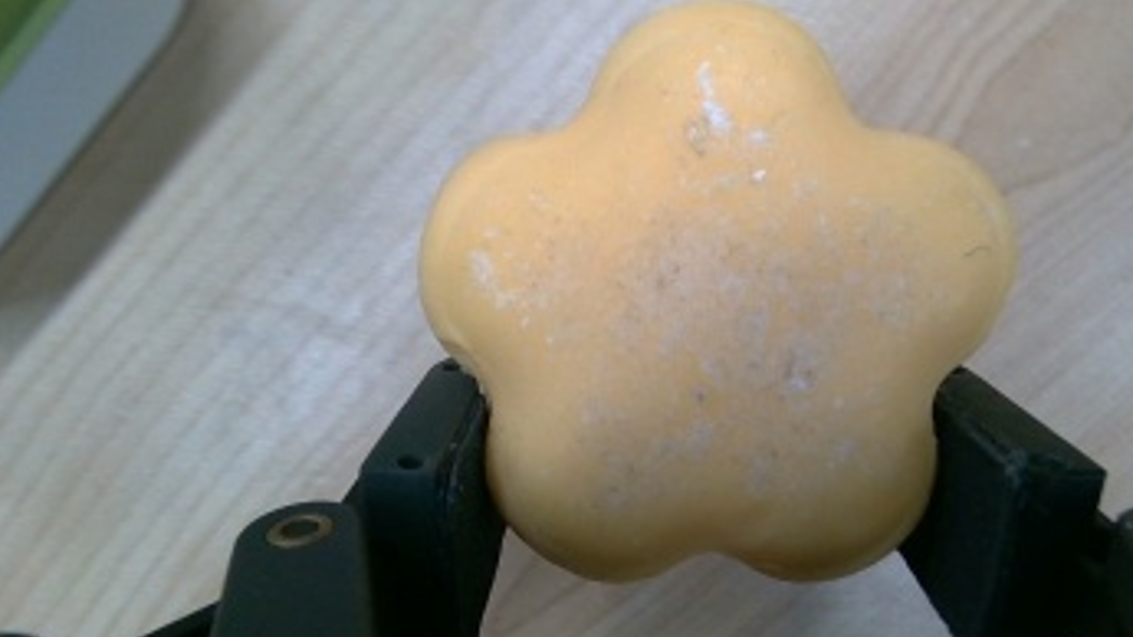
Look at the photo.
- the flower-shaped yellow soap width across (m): 0.064
